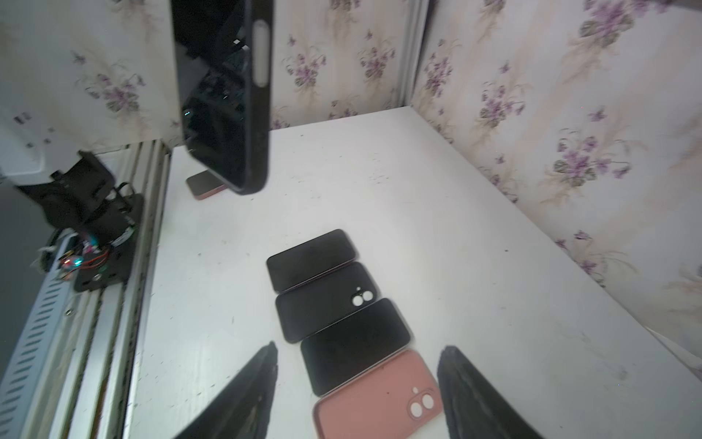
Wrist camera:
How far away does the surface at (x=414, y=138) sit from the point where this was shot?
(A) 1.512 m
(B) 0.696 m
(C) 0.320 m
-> (B)
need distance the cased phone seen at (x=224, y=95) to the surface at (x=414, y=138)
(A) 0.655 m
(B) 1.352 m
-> (A)
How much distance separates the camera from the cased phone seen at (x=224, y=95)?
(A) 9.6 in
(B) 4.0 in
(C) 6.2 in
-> (B)
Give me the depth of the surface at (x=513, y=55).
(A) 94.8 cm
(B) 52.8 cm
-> (B)
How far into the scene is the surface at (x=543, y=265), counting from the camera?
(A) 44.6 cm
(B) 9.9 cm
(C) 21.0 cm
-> (A)
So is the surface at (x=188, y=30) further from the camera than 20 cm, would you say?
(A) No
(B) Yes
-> (A)
